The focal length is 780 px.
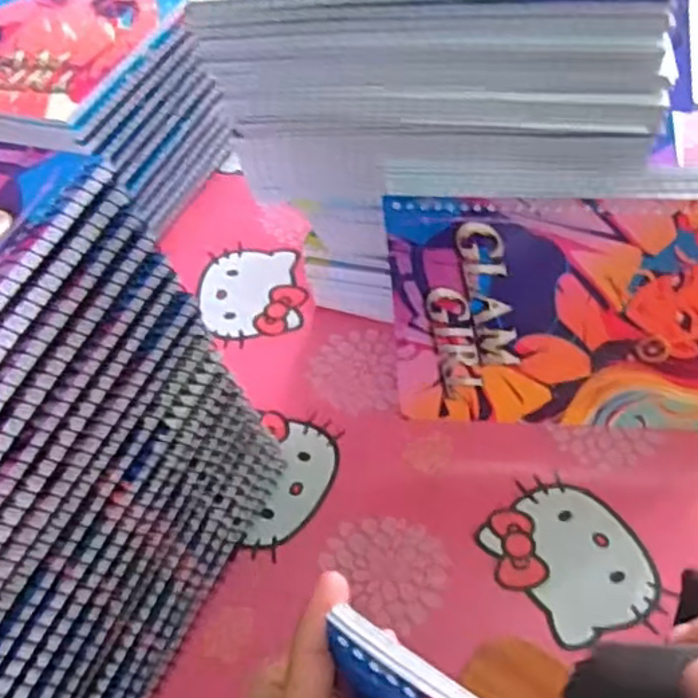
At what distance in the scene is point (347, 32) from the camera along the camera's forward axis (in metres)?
0.331

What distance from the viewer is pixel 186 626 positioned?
39.5cm

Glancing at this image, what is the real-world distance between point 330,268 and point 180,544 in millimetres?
186

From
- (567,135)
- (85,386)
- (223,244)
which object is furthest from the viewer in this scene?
(223,244)

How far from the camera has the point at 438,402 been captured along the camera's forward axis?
17.52 inches

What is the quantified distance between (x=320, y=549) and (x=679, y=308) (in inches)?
8.82

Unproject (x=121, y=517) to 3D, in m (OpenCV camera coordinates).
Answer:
(-0.092, 0.069, 0.334)

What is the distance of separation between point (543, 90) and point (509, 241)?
0.245ft

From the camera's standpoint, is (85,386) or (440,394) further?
(440,394)

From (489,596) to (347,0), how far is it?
0.283 meters

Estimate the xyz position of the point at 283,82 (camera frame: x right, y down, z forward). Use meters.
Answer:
(-0.028, -0.120, 0.355)

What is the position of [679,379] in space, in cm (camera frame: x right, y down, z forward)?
(18.0, 1.7, 40.7)

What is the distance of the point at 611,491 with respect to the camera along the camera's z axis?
40.9 centimetres

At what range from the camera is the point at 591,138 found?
33.5cm

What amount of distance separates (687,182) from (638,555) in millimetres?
186

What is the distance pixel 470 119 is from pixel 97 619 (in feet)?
0.865

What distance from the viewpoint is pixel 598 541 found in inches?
15.48

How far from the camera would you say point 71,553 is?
1.030ft

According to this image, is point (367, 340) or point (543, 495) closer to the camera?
point (543, 495)

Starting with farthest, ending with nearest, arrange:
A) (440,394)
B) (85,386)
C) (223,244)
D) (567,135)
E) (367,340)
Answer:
(223,244) → (367,340) → (440,394) → (567,135) → (85,386)

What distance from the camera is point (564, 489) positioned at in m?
0.414

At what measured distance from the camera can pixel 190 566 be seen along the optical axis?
0.388 m

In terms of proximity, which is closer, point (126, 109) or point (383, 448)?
point (383, 448)
